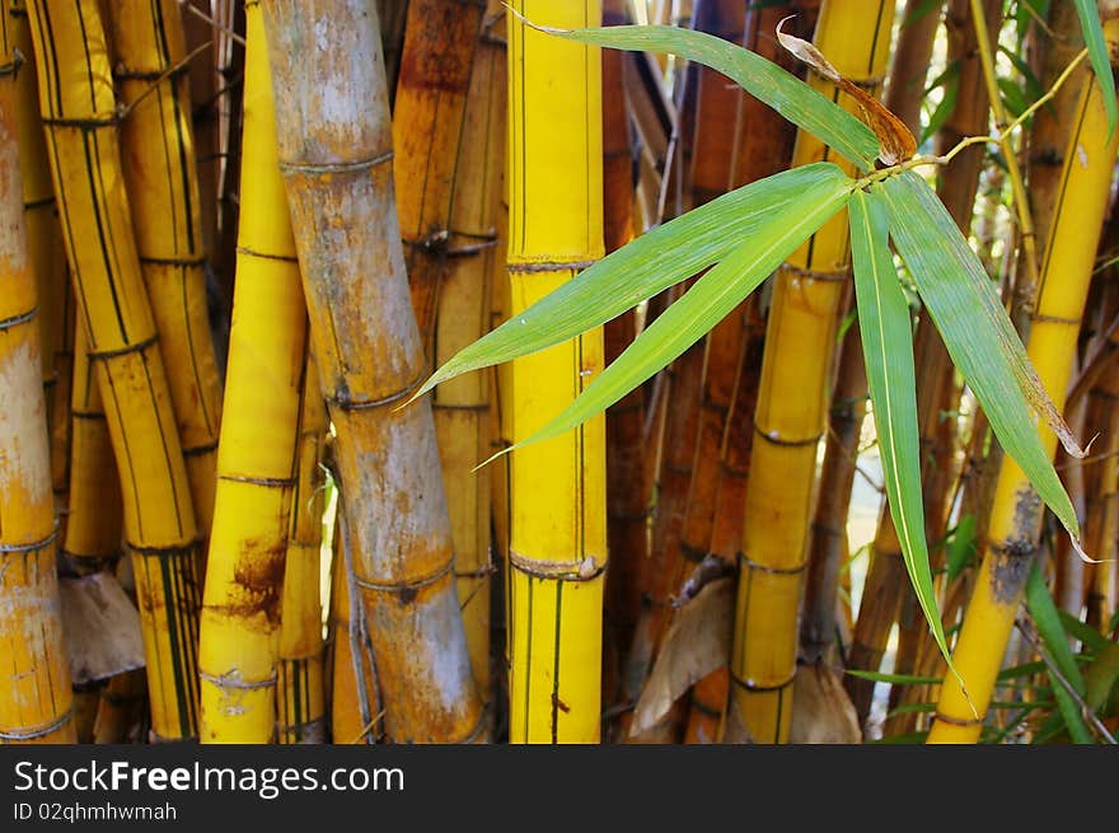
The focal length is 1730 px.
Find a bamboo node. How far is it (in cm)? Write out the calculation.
Position in the image: (335, 165)
Edge pixels: (280, 169), (391, 159)
Size in pixels = √((391 - 280)² + (169 - 159)²) = 111 px
Actual size ≈ 7.4 cm
Distance from the camera = focal length · actual size / size in pixels = 1730 · 7.4 / 111 = 115.3 cm
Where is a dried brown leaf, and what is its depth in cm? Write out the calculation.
Position in the image: (688, 653)
Edge pixels: (635, 735), (733, 579)
Size in pixels = √((733 - 635)² + (735 - 579)²) = 184 px
Actual size ≈ 15.9 cm
Distance from the camera = focal length · actual size / size in pixels = 1730 · 15.9 / 184 = 149.5 cm
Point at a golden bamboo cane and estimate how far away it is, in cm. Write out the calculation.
Position in the image: (303, 581)
Edge pixels: (299, 742), (310, 356)
Size in pixels = √((310 - 299)² + (742 - 356)²) = 386 px
Actual size ≈ 33.2 cm
Distance from the camera = focal length · actual size / size in pixels = 1730 · 33.2 / 386 = 148.8 cm
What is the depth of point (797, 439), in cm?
138.9
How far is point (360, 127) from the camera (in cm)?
115.2
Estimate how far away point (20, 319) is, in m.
1.291
